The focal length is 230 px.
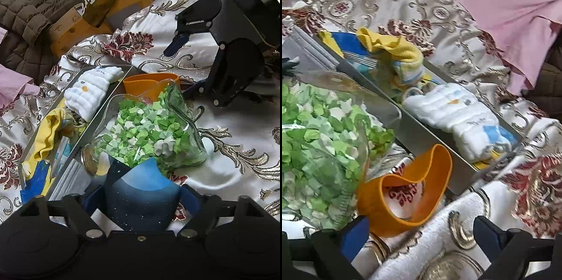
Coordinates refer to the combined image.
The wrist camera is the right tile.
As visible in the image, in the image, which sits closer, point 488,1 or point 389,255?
point 389,255

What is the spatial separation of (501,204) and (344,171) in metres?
0.148

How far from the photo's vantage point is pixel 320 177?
5.21 inches

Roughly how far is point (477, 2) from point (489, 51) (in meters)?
0.438

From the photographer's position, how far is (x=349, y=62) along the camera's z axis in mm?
280

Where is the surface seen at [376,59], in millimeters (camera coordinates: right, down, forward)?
(-54, -99, 261)

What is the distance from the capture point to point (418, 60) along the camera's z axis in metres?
0.261

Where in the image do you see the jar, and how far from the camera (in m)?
(302, 150), 0.132 m

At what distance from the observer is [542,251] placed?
72 mm

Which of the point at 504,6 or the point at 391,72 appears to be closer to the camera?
the point at 391,72

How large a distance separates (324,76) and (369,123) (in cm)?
8.6

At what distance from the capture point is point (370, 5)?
537mm

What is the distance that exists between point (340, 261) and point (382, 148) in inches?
5.17

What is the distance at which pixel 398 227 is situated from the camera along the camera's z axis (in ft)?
0.450

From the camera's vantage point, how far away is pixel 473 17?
0.708 m

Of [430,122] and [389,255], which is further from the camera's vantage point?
[430,122]

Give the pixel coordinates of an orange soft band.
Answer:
[406,193]

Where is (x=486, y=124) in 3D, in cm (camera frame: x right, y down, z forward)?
(7.2, -1.8, 25.0)

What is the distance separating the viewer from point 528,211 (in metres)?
0.225
